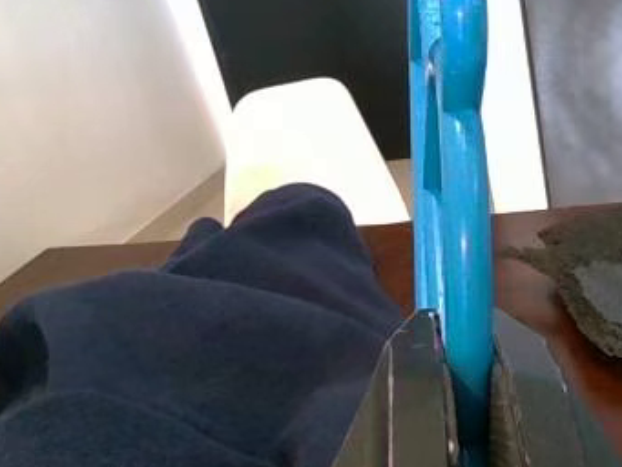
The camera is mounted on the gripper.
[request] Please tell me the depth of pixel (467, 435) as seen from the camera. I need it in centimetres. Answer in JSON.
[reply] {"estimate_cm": 8.5}
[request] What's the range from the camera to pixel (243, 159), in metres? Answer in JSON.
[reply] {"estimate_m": 1.184}
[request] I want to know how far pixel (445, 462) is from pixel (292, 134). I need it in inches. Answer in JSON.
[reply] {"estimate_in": 43.6}
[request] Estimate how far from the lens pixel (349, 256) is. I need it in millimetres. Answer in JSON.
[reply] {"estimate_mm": 296}
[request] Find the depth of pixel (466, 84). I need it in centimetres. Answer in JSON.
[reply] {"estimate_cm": 8.5}
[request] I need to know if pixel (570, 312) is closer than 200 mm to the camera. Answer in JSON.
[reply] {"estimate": false}
